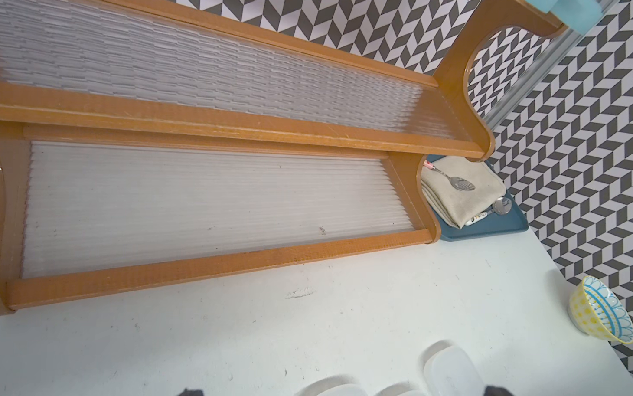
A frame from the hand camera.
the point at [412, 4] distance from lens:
18.3 inches
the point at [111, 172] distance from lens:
12.6 inches
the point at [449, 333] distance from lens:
15.4 inches
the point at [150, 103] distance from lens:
7.8 inches
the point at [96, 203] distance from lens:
11.7 inches
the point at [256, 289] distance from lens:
12.7 inches
